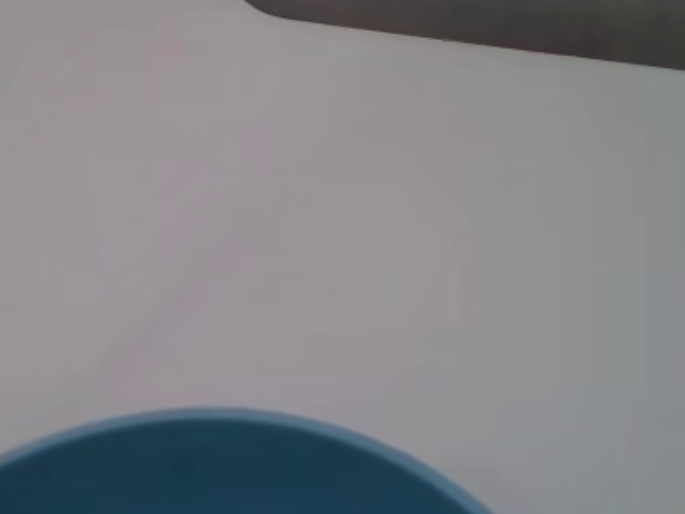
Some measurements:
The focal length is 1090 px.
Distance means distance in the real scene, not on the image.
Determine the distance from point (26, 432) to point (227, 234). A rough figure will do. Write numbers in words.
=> eleven centimetres
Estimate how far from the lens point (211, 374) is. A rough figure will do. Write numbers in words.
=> thirty-five centimetres
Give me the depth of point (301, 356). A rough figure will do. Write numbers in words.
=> thirty-five centimetres
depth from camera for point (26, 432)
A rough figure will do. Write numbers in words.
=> thirty-three centimetres
